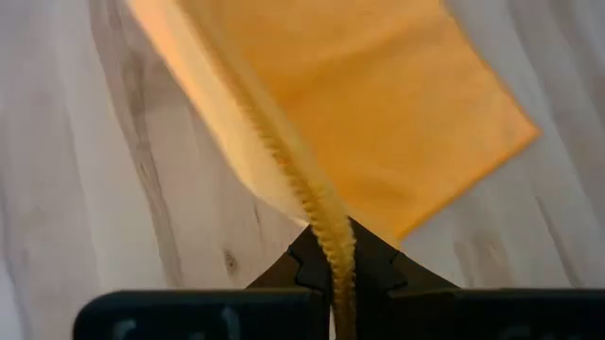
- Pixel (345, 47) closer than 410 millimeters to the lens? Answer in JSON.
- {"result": true}
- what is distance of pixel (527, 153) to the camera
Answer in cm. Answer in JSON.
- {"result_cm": 26.6}
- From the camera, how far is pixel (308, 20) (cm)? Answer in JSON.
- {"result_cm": 26.1}
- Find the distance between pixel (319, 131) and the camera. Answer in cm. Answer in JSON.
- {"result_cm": 24.7}
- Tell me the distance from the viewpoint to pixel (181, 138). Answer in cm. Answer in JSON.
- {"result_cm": 24.0}
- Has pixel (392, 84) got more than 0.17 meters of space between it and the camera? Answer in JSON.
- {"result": true}
